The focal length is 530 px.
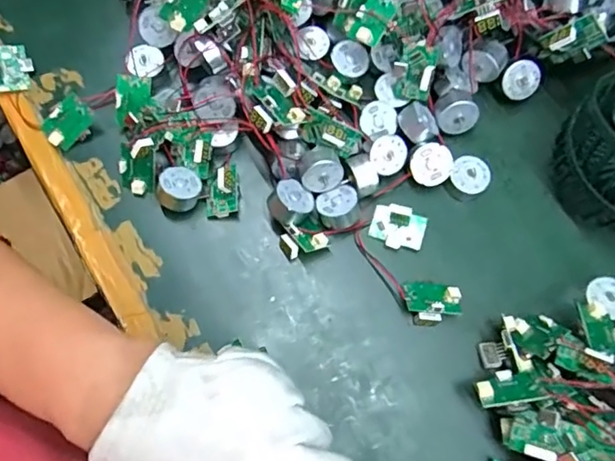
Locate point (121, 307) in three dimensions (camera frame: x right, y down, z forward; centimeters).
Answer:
(-10.3, 4.3, 29.1)

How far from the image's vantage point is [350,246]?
1.009 feet

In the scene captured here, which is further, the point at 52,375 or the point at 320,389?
the point at 320,389

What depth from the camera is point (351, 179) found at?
0.305 meters

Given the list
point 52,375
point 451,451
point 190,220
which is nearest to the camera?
point 52,375

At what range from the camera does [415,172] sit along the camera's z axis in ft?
1.012

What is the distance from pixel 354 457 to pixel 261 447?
0.262 ft

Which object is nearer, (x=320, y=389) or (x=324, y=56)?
(x=320, y=389)

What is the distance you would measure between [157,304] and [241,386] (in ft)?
0.293

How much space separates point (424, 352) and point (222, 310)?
11.4 cm

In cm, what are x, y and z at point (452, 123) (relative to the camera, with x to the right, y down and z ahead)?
(8.6, -6.4, 32.0)

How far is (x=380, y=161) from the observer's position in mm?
307

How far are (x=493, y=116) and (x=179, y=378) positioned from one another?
0.794ft

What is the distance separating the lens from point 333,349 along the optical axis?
0.289m

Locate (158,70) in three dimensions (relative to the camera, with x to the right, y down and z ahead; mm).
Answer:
(-91, -98, 323)

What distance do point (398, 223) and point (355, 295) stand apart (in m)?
0.050

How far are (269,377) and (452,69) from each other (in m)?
0.208

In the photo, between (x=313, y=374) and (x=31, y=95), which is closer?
(x=313, y=374)

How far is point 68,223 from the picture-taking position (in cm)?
30.5

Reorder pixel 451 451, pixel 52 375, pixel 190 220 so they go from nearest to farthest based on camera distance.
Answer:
pixel 52 375 → pixel 451 451 → pixel 190 220

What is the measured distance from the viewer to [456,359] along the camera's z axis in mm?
293

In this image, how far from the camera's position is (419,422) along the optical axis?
0.283 meters

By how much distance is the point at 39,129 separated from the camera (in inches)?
12.51
